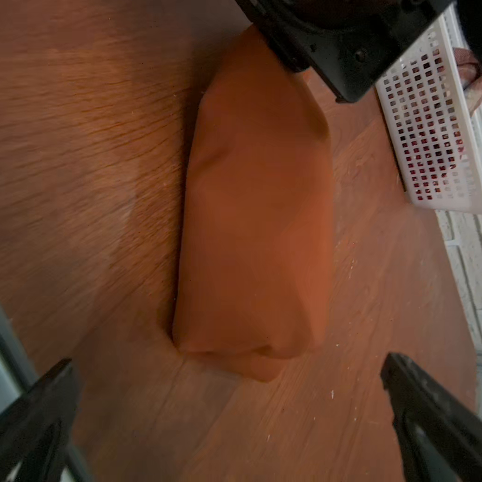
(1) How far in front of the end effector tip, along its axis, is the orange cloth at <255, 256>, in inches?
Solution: approx. 2.3 inches
